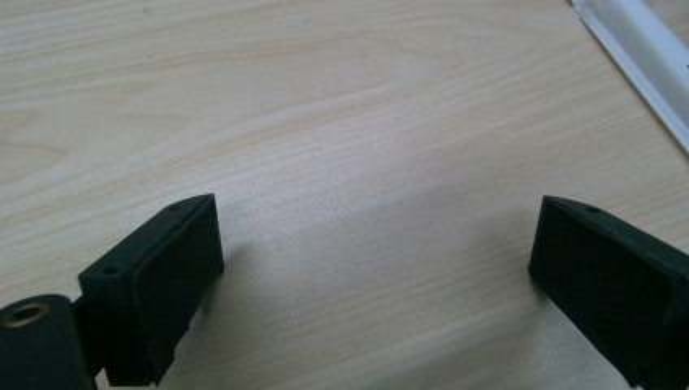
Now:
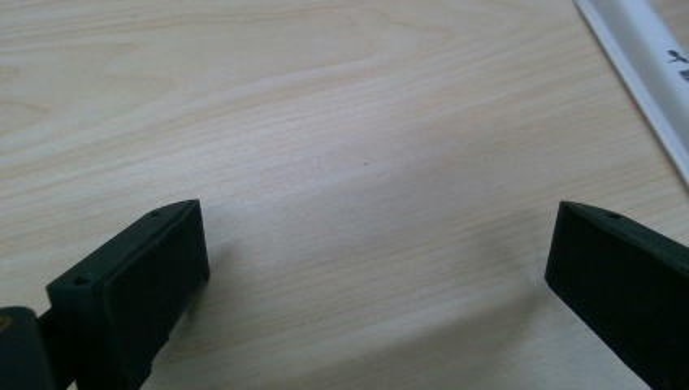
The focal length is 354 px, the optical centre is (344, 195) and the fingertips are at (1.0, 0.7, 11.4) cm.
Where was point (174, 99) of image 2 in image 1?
[190, 135]
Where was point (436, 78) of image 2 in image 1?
[450, 103]
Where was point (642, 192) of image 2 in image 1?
[676, 210]
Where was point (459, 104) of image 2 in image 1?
[475, 128]
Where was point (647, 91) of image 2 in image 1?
[669, 106]
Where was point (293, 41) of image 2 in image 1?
[305, 73]
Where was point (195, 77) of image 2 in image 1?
[210, 112]
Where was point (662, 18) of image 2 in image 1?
[675, 33]
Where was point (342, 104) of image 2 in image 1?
[357, 133]
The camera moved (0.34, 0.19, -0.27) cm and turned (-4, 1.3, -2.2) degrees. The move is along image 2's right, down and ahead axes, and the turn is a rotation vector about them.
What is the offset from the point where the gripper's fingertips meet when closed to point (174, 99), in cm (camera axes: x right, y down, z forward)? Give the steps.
In image 1: (190, 135)
Lens distortion: small
Without the rotation = (190, 135) rotated by (4, -1.3, 2.2) degrees = (181, 102)
Shift in x = 181 - 174 = 7 px, too small to triangulate
Depth ≈ 11.9 cm
Right of the camera = (x - centre x) · depth / focal length = (174 - 344) · 11.9 / 354 = -5.7 cm
Down from the camera = (y - centre y) · depth / focal length = (99 - 195) · 11.9 / 354 = -3.2 cm
From the fingertips = (right, down, depth) - fingertips = (-5.7, -3.2, 11.9) - (1.0, 0.7, 11.4) = (-6.7, -3.9, 0.5) cm
Between the fingers? no
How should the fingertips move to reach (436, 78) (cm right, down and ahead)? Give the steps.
In image 1: (450, 103)
Lens distortion: small
Without the rotation = (450, 103) rotated by (4, -1.3, 2.2) degrees = (447, 81)
Shift in x = 447 - 436 = 11 px
Pixels from centre = 447 - 344 = 103 px
Depth = (focal length · move right - pixels from centre · move ahead) / shift = (354 · 0.34 - 103 · (-0.27)) / 11 = (120.36 - (-27.81)) / 11 = 148.17 / 11 = 13.5 cm
Right of the camera = (x - centre x) · depth / focal length = (436 - 344) · 13.5 / 354 = 3.5 cm
Down from the camera = (y - centre y) · depth / focal length = (78 - 195) · 13.5 / 354 = -4.5 cm
From the fingertips = (right, down, depth) - fingertips = (3.5, -4.5, 13.5) - (1.0, 0.7, 11.4) = (2.5, -5.2, 2.1) cm
Between the fingers? no
